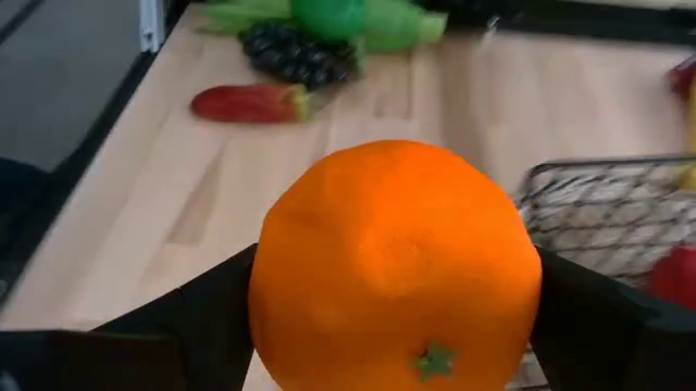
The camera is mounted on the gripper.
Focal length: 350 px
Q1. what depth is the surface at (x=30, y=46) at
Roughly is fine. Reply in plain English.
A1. The camera is 42 cm from the surface at (x=30, y=46).

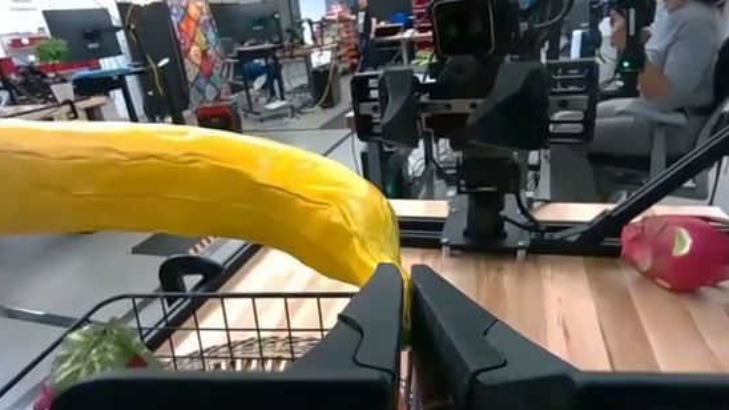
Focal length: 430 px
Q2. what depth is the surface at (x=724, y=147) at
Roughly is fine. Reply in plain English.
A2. The camera is 50 cm from the surface at (x=724, y=147).

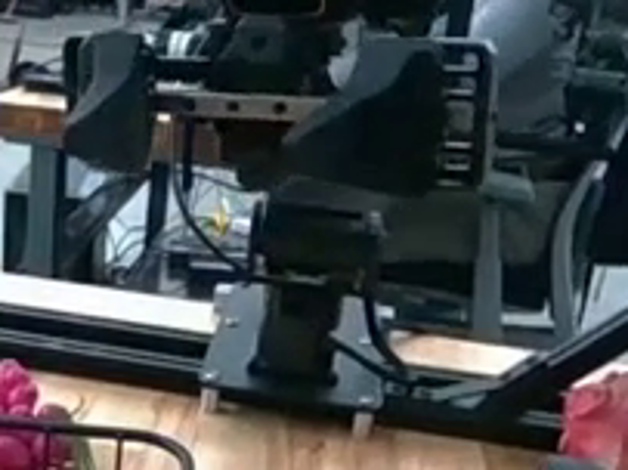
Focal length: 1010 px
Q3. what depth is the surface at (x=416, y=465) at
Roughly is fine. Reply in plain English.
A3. The camera is 66 cm from the surface at (x=416, y=465).

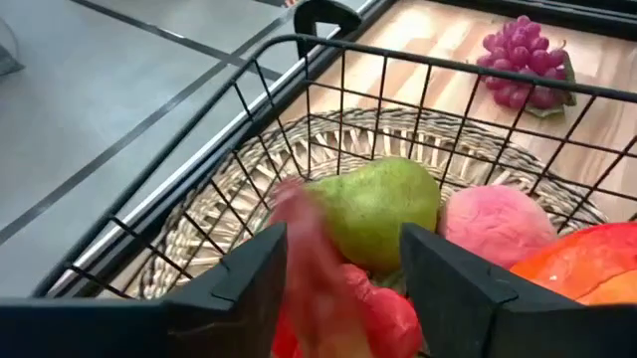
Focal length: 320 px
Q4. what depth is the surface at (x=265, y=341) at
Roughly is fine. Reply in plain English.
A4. The camera is 8 cm from the surface at (x=265, y=341).

